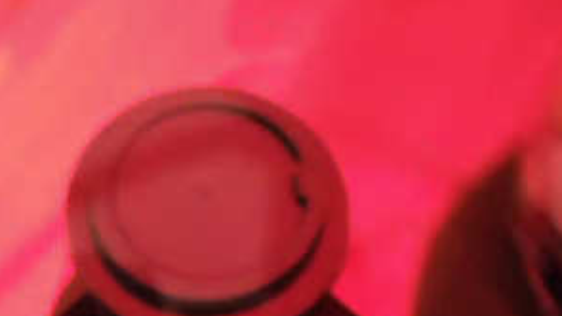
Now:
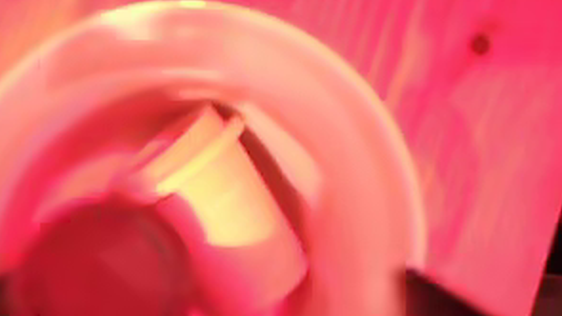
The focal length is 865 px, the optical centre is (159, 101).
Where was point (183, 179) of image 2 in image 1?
moved
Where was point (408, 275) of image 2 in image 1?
on the gripper
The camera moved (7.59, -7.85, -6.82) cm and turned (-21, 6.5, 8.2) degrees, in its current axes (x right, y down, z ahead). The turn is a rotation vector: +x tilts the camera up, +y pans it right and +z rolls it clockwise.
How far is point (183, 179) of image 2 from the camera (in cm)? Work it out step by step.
Match in image 1: it moved, so can't triangulate
Depth ≈ 18.5 cm
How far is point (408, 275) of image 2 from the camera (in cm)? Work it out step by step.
Match in image 1: it moves with the camera, so can't triangulate
Depth ≈ 12.8 cm
